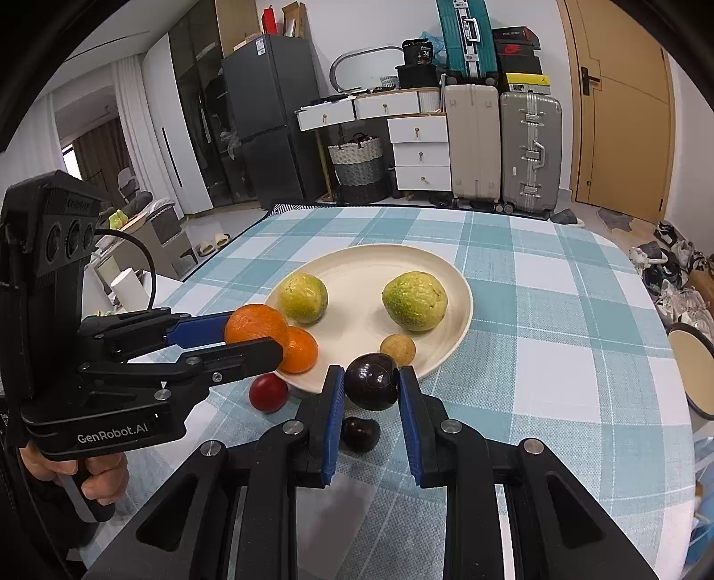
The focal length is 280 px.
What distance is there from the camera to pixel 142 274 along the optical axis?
74.6cm

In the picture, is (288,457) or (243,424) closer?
(288,457)

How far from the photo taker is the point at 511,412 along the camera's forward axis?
17.5 cm

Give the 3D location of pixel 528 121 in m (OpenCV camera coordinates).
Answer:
(0.870, -1.036, 1.053)

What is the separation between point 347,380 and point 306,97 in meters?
2.253

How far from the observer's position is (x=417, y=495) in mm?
144

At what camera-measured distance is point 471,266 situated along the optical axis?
0.317 m

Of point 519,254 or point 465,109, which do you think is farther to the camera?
point 465,109

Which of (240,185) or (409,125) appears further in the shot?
(240,185)

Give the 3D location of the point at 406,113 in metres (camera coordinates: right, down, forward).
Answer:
(0.221, -1.202, 1.360)

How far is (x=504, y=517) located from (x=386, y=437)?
0.102 metres

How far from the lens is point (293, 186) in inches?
74.31

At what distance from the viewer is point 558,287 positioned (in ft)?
0.866

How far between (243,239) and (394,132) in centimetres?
145.9

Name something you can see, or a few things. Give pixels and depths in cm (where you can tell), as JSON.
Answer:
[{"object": "dark plum", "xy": [371, 387], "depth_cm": 12.0}, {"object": "round tray", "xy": [691, 370]}]

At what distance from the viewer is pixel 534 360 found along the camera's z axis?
203 mm

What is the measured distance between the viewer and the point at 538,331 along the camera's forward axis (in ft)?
0.742

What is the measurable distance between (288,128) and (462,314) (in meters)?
1.946
